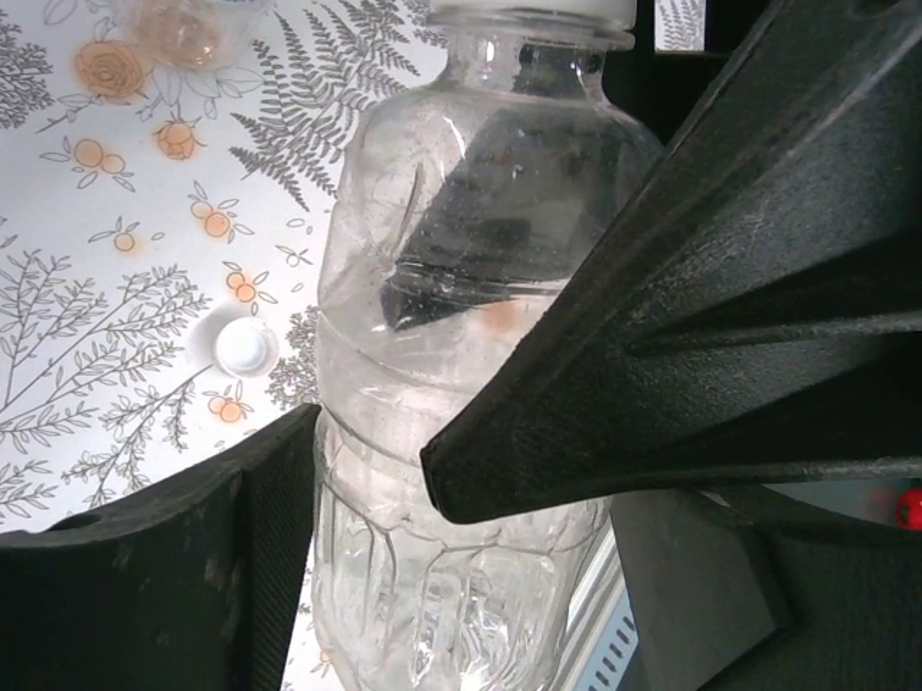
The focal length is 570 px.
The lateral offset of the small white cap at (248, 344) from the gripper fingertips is 11 cm to the left.
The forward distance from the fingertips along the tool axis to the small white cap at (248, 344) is 10 cm.
